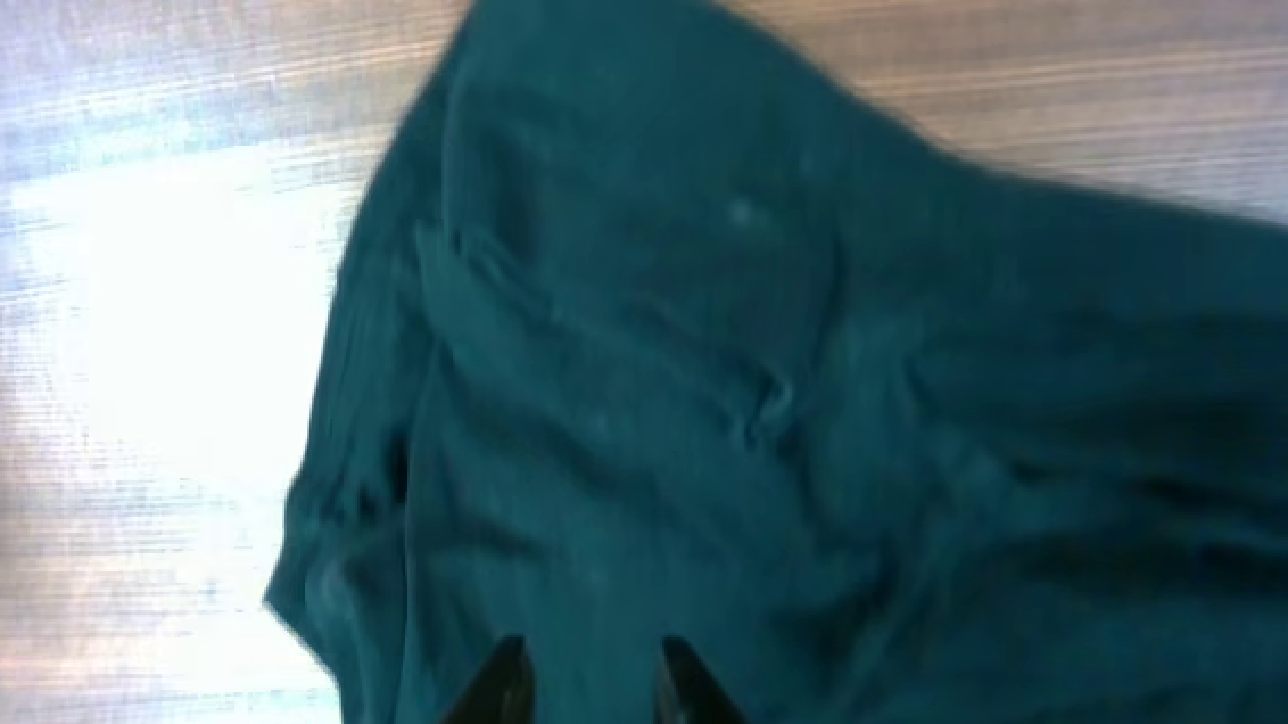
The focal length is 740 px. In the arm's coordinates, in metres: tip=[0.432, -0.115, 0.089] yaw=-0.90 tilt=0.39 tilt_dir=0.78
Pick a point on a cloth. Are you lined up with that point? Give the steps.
Cloth: at (797, 395)
Where the gripper would land: (612, 513)
Gap right in the picture ≈ 0.046 m
Gap up in the picture ≈ 0.031 m
Picture right, in the arm's axes = (cos(yaw), sin(yaw)) = (cos(-0.90), sin(-0.90)) = (0.622, -0.783)
Picture up, in the arm's axes = (-sin(yaw), cos(yaw)) = (0.783, 0.622)
Move = gap right * picture right + gap up * picture up = 0.046 * (0.622, -0.783) + 0.031 * (0.783, 0.622) = (0.053, -0.017) m
Target = tip + move = (0.432, -0.115) + (0.053, -0.017) = (0.485, -0.132) m
Distance to move = sqrt(0.053^2 + (-0.017)^2) = 0.056 m
Lined up (within 0.02 m)? 0.056 >= 0.02, so no
